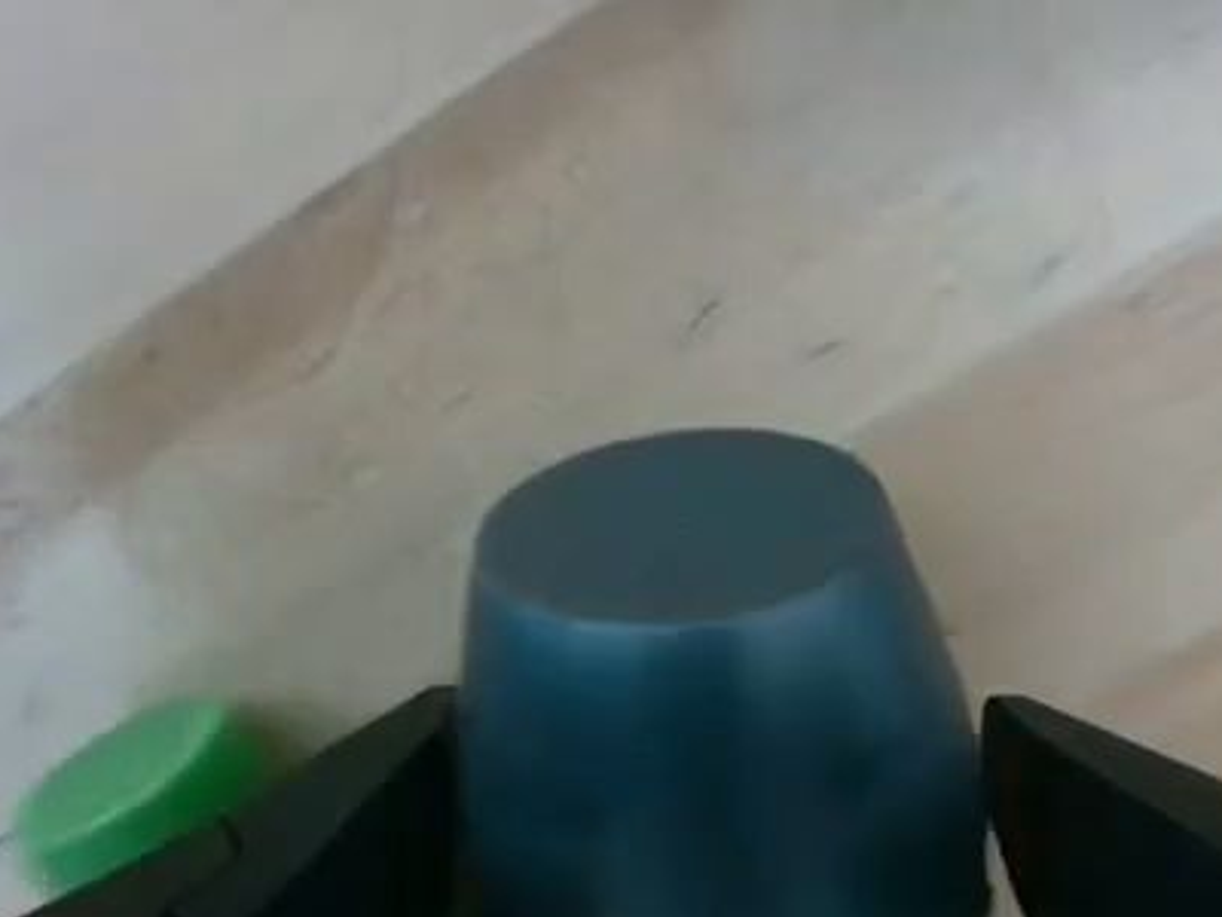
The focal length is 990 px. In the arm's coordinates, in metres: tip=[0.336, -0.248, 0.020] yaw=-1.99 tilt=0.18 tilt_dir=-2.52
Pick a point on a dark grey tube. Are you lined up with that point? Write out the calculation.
Dark grey tube: at (707, 768)
Where the gripper would land: (729, 730)
Gap right in the image ≈ -0.008 m
Gap up in the image ≈ 0.013 m (measured parallel to the ground, though from here the point appears below the landing spot)
Image right, in the arm's axes = (cos(yaw), sin(yaw)) = (cos(-1.99), sin(-1.99)) = (-0.407, -0.913)
Image up, in the arm's axes = (-sin(yaw), cos(yaw)) = (0.913, -0.407)
Move = gap right × image right + gap up × image up = -0.008 × (-0.407, -0.913) + 0.013 × (0.913, -0.407) = (0.015, 0.002) m
Goal = tip + move = (0.336, -0.248) + (0.015, 0.002) = (0.351, -0.246) m
Distance to move = √(0.015² + 0.002²) = 0.015 m
Lined up (within 0.02 m)? 0.015 < 0.02, so yes
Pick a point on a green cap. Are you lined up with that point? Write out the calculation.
Green cap: at (135, 793)
Where the gripper would land: (729, 730)
Gap right in the image ≈ -0.061 m
Gap up in the image ≈ 0.001 m
Image right, in the arm's axes = (cos(yaw), sin(yaw)) = (cos(-1.99), sin(-1.99)) = (-0.407, -0.913)
Image up, in the arm's axes = (-sin(yaw), cos(yaw)) = (0.913, -0.407)
Move = gap right × image right + gap up × image up = -0.061 × (-0.407, -0.913) + 0.001 × (0.913, -0.407) = (0.026, 0.055) m
Goal = tip + move = (0.336, -0.248) + (0.026, 0.055) = (0.362, -0.193) m
Distance to move = √(0.026² + 0.055²) = 0.061 m
Lined up (within 0.02 m)? 0.061 ≥ 0.02, so no
